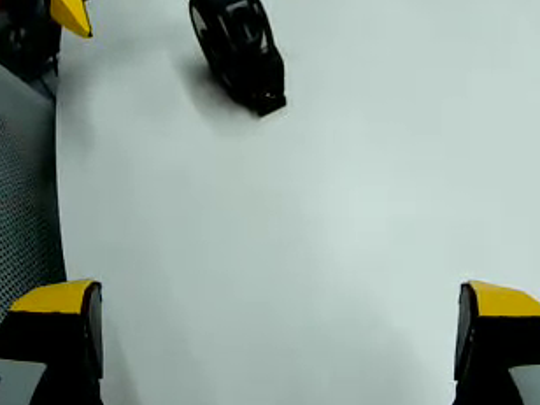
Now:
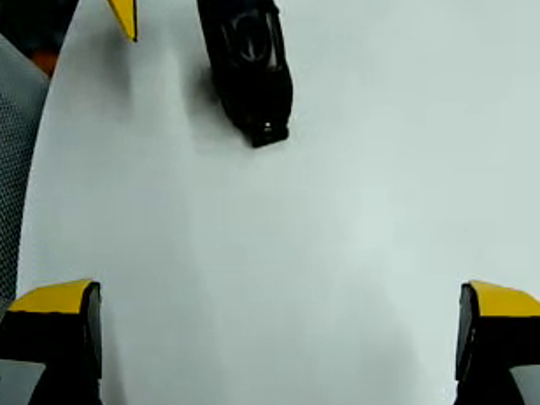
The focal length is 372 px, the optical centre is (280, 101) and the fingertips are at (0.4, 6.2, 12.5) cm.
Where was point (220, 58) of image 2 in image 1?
[219, 46]
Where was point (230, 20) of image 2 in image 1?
[226, 9]
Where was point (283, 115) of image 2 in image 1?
[280, 86]
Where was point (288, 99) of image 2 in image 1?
[281, 73]
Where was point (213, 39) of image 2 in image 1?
[209, 31]
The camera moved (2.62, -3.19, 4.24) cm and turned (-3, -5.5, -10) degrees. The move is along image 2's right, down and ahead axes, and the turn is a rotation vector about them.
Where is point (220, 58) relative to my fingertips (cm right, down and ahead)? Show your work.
Match in image 1: (219, 46)
Lens distortion: small
With the camera's turn undone = (219, 46) rotated by (3, 5.5, 10) degrees = (267, 20)
Shift in x = 267 - 220 = 47 px
Pixels from centre = 267 - 280 = -13 px
Depth = (focal length · move right - pixels from centre · move ahead) / shift = (372 · 2.62 - (-13) · 4.24) / 47 = (974.64 - (-55.12)) / 47 = 1029.76 / 47 = 21.9 cm
Right of the camera = (x - centre x) · depth / focal length = (220 - 280) · 21.9 / 372 = -3.5 cm
Down from the camera = (y - centre y) · depth / focal length = (58 - 101) · 21.9 / 372 = -2.5 cm
From the fingertips = (right, down, depth) - fingertips = (-3.5, -2.5, 21.9) - (0.4, 6.2, 12.5) = (-3.9, -8.7, 9.4) cm
Between the fingers? no
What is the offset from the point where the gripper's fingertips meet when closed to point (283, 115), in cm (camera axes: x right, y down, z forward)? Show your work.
Match in image 1: (280, 86)
Lens distortion: small
With the camera's turn undone = (280, 86) rotated by (3, 5.5, 10) degrees = (320, 70)
Shift in y = 70 - 115 = -45 px
Pixels from centre = 70 - 101 = -31 px
Depth = (focal length · move down - pixels from centre · move ahead) / shift = (372 · (-3.19) - (-31) · 4.24) / (-45) = (-1186.68 - (-131.44)) / (-45) = -1055.24 / (-45) = 23.4 cm
Right of the camera = (x - centre x) · depth / focal length = (283 - 280) · 23.4 / 372 = 0.2 cm
Down from the camera = (y - centre y) · depth / focal length = (115 - 101) · 23.4 / 372 = 0.9 cm
From the fingertips = (right, down, depth) - fingertips = (0.2, 0.9, 23.4) - (0.4, 6.2, 12.5) = (-0.2, -5.3, 10.9) cm
Between the fingers? no
